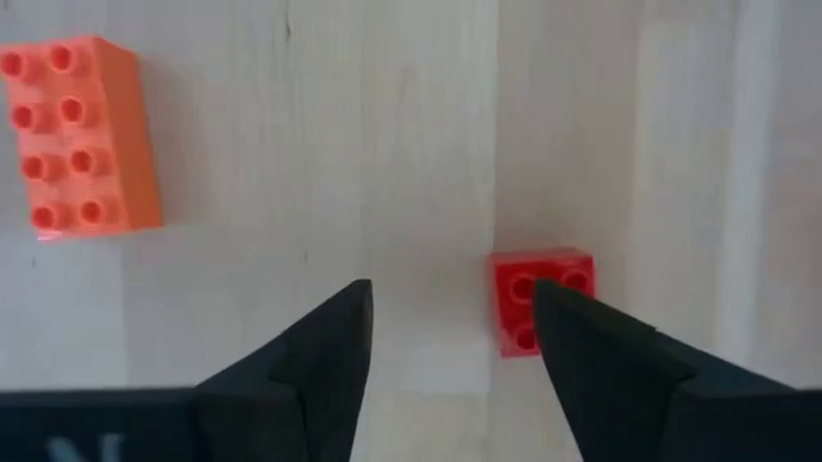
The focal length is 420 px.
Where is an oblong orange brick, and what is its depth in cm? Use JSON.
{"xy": [78, 135], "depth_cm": 13.5}
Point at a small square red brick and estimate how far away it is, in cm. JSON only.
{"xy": [516, 312], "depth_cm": 12.7}
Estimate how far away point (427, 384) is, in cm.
15.8
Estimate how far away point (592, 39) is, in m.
0.14
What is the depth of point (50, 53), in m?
0.13
